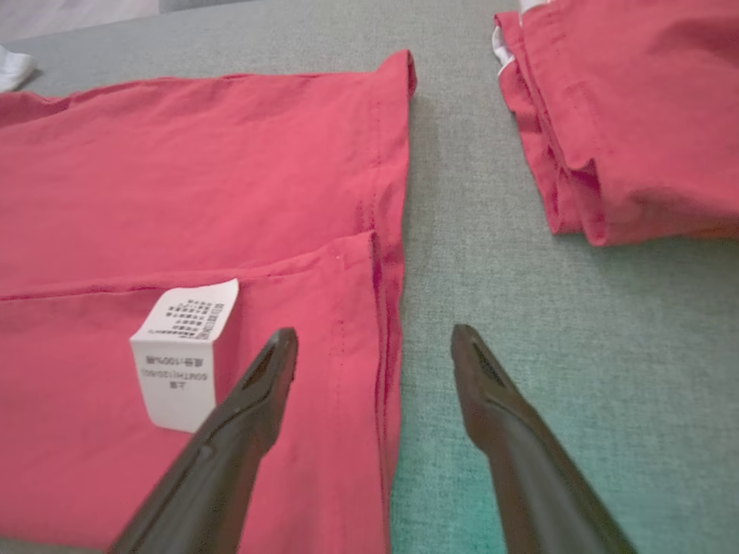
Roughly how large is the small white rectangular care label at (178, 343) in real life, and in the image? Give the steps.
Physical span ≈ 4.8 cm
Opposite edges: (161, 427), (190, 288)
Span in pixels = √((190 − 161)² + (427 − 288)²) = 142 px
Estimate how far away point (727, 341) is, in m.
0.126
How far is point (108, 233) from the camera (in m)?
0.168
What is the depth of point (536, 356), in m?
0.129
